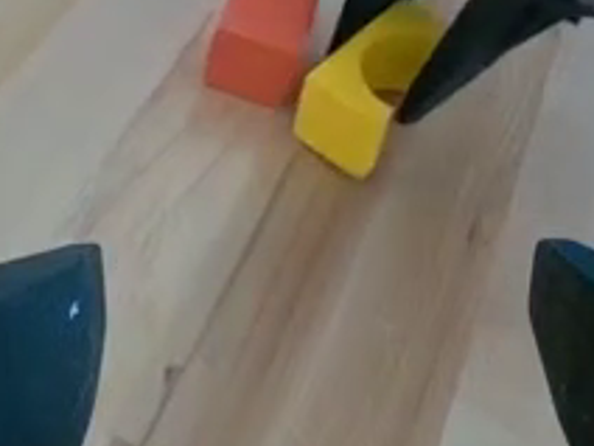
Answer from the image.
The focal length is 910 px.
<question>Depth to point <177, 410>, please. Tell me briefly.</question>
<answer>Roughly 259 mm from the viewpoint.</answer>
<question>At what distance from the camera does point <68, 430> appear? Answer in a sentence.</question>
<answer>The depth is 93 mm.</answer>
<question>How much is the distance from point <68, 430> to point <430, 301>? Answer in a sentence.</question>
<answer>The distance is about 221 mm.</answer>
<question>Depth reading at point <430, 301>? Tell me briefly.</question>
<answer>About 303 mm.</answer>
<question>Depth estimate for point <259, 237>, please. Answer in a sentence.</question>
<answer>It's about 297 mm away.</answer>
